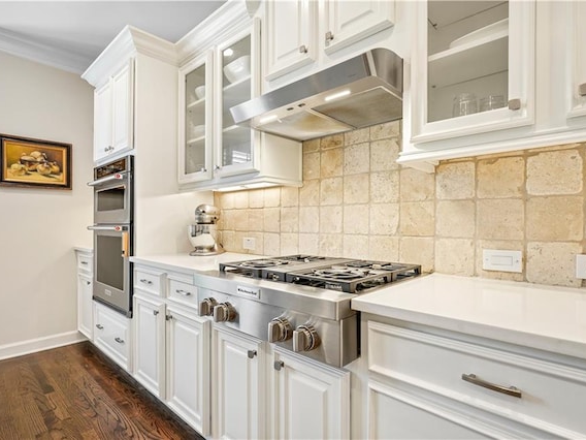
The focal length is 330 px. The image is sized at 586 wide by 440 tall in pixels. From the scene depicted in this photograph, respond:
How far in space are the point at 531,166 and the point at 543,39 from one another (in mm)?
464

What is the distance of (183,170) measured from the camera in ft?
7.86

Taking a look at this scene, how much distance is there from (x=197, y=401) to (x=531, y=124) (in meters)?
1.81

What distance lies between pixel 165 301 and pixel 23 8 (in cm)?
250

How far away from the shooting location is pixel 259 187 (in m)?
2.20

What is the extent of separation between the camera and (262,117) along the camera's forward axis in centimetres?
159

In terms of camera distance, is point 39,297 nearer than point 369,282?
No

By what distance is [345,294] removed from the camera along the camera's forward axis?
106 centimetres

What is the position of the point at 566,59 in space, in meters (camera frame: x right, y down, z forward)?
(0.75, -0.44, 0.93)

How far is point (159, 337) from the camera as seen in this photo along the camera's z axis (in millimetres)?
1933

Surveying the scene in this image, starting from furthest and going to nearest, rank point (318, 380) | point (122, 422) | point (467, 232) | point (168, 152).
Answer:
point (168, 152) → point (122, 422) → point (467, 232) → point (318, 380)

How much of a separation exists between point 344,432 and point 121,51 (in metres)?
2.69

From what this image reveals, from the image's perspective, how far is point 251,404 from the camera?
4.45 ft

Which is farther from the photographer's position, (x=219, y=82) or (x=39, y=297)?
(x=39, y=297)

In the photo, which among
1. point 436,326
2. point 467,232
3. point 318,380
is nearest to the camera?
point 436,326

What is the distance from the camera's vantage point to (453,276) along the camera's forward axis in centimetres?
142

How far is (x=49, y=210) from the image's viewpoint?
3056mm

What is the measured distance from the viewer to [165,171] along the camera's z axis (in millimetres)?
2393

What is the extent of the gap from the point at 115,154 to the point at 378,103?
6.66ft

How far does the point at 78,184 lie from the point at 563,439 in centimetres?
381

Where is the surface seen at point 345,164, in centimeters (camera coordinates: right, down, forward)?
(28, -30, 182)

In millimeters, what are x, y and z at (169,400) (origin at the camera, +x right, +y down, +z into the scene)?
(-705, 1028, 1868)
